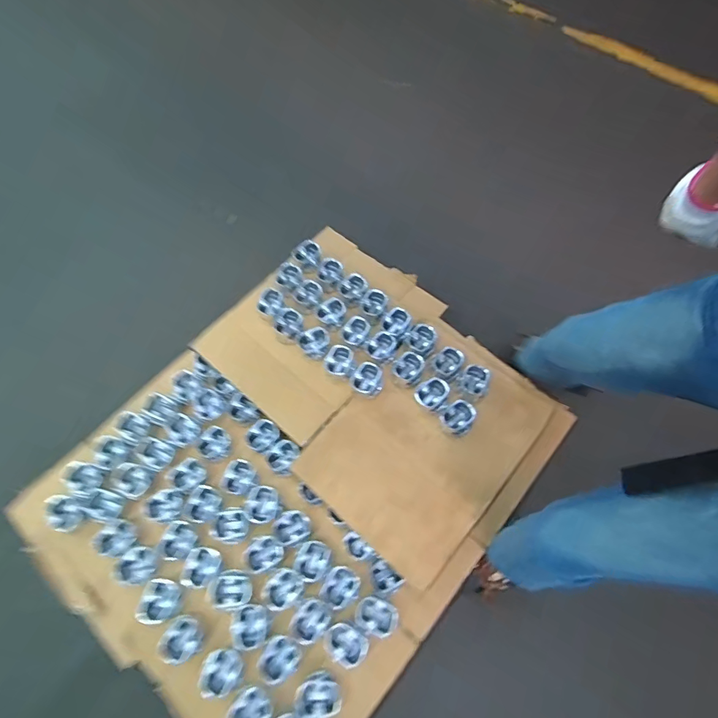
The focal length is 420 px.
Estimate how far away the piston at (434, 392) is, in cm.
99.1
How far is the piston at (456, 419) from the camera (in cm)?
96.0
